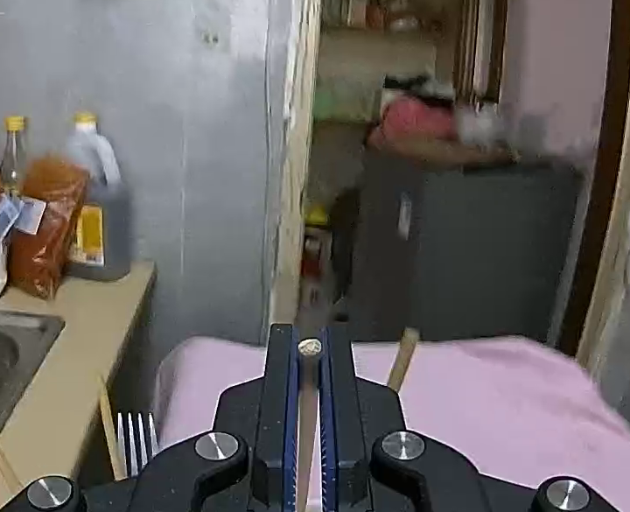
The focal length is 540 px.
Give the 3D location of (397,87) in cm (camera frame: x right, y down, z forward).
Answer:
(33.8, -67.5, 208.4)

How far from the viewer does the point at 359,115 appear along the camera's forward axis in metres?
2.071

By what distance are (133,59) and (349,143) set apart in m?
1.506

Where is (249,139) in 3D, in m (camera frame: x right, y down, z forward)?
(-0.106, -0.188, 0.852)

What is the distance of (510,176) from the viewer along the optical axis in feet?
4.348

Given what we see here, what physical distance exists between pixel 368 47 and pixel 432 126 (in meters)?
0.487

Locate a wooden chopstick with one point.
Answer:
[307, 425]

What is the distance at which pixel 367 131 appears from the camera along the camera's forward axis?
7.113ft

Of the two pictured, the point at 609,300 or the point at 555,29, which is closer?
the point at 609,300

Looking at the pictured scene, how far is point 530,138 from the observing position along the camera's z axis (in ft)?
5.645

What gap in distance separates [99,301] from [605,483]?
0.687 meters

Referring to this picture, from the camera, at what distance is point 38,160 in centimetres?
78.7

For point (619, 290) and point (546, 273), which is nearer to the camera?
point (619, 290)

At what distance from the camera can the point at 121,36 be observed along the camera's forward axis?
0.760 metres

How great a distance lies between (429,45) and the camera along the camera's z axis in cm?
212.5

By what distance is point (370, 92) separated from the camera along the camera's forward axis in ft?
6.894

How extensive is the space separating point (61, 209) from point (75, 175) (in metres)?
0.055

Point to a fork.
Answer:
(136, 439)

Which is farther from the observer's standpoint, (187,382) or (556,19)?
(556,19)
